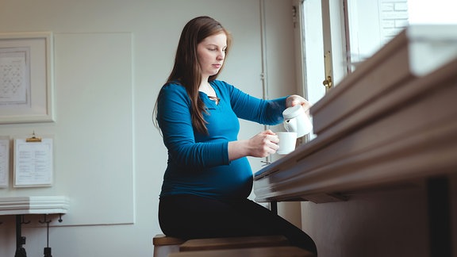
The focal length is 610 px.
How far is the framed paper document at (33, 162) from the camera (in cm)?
393.6
